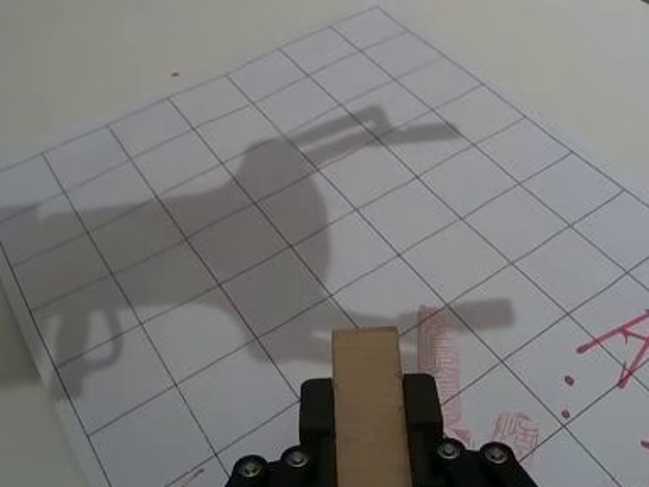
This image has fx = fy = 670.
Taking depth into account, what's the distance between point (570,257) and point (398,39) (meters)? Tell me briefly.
Close to 0.132 metres.
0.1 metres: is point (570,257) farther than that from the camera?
yes
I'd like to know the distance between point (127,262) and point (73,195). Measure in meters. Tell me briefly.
0.044 metres or so.
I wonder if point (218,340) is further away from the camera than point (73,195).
no
